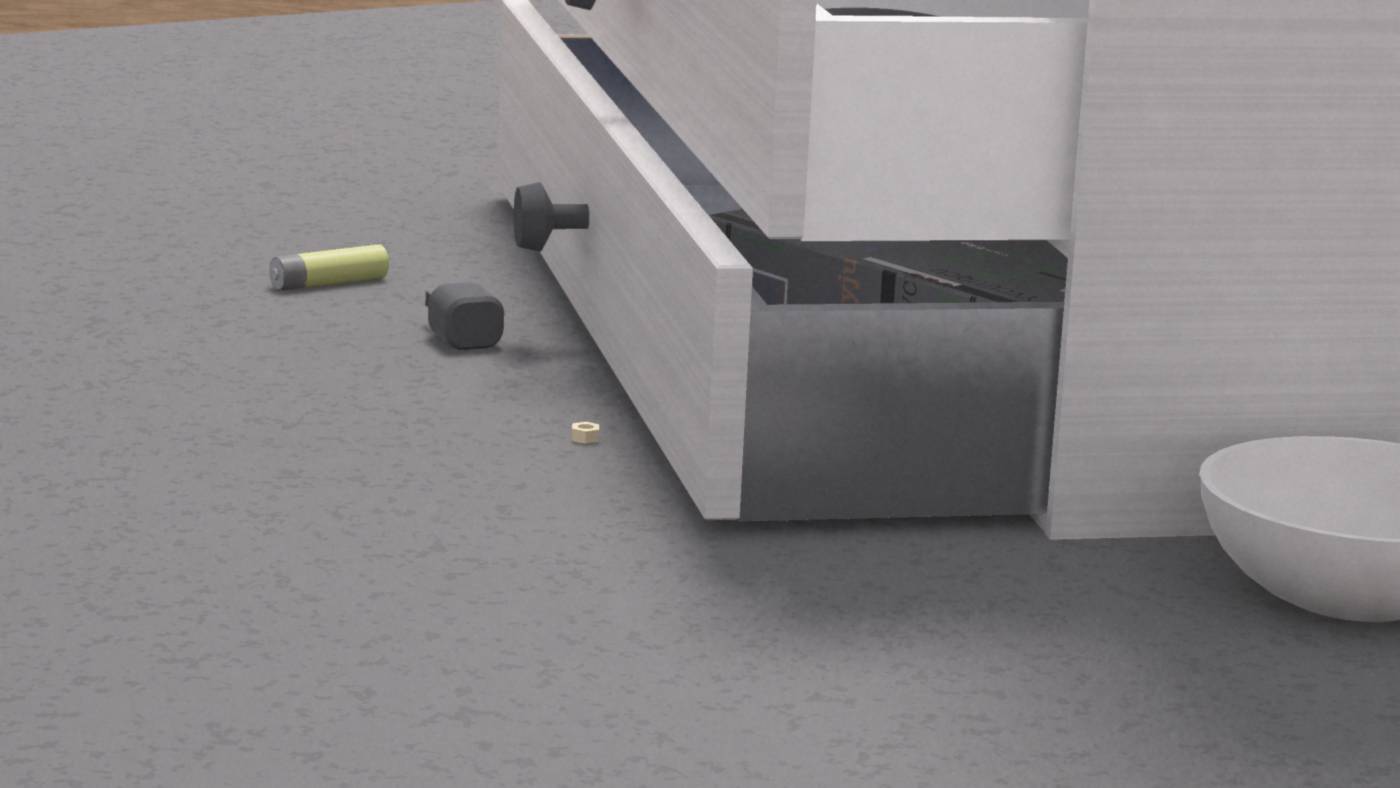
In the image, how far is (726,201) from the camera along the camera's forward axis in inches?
59.99

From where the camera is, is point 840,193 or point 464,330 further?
point 464,330

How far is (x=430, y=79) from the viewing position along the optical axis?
1798mm

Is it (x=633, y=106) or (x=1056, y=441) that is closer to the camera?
(x=1056, y=441)

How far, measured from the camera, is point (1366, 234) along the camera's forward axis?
1107 mm

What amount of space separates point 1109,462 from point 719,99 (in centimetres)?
18.5

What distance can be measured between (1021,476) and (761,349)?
105 millimetres

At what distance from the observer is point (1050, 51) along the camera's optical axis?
3.528 ft

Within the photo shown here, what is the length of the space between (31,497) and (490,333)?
0.811ft

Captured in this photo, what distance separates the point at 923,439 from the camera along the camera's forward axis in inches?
43.60

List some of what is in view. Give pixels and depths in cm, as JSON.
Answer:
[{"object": "battery", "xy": [328, 267], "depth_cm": 137.6}]

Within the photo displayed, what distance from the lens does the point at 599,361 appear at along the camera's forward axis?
1295mm

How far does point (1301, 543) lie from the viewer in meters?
1.024

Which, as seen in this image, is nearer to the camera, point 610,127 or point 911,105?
point 911,105

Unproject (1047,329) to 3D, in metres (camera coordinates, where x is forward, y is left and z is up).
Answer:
(1.105, -0.117, 0.022)

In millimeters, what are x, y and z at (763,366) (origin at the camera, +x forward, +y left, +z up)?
(1088, -21, 9)

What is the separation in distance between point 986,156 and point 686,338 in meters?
0.122

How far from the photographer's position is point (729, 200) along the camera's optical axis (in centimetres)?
152.6
